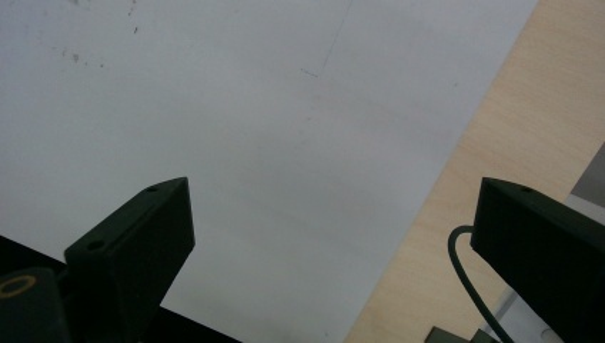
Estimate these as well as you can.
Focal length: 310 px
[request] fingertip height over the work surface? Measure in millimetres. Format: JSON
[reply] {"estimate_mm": 196}
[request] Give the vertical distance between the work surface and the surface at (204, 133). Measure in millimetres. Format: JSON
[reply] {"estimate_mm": 16}
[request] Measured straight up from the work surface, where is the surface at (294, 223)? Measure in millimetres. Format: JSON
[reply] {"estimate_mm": 17}
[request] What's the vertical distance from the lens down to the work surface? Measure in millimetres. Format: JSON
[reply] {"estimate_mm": 305}
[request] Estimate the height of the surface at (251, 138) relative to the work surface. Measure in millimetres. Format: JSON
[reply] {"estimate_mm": 16}
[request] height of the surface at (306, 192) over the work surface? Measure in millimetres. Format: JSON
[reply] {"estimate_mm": 17}
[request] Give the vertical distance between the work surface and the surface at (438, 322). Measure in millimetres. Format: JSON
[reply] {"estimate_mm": 0}
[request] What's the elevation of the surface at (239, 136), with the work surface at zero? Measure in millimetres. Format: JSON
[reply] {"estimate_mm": 16}
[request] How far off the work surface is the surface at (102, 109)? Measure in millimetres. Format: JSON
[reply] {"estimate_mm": 15}
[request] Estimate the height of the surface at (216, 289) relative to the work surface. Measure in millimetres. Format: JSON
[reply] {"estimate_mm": 19}
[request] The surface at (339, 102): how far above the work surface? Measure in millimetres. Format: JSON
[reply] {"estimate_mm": 15}
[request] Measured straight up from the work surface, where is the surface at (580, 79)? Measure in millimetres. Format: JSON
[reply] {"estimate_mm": 0}
